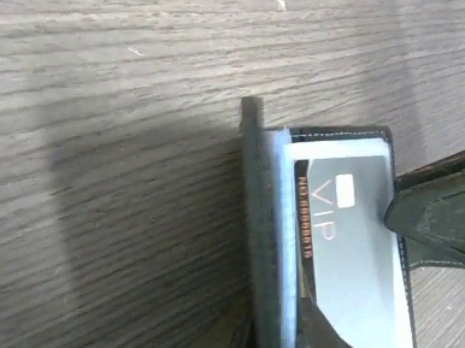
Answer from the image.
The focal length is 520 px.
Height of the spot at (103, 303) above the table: 0.0 cm.
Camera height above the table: 11.3 cm.
